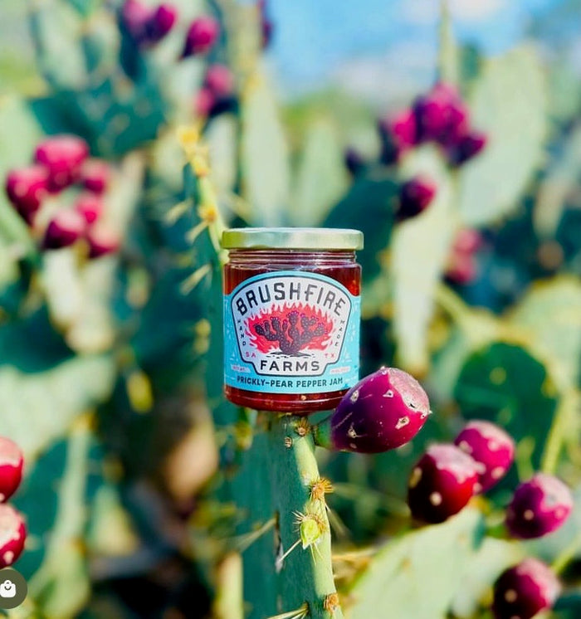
Question: Guess the length of the metal jar lid at (291, 238). In mm, please.
Answer: 72

Question: How wide is the prickly pear fruit at (378, 413), so I know how far to open the claw, in mm?
Answer: 37

Question: Do you know how wide the jar of jam at (290, 318) is, in mm?
Answer: 69

Question: How long is the prickly pear fruit at (378, 413) from one end to the other, in mm?
Answer: 53

Question: I want to know how far the prickly pear fruit at (378, 413) is from the jar of jam at (290, 318). In mm, please.
Answer: 68

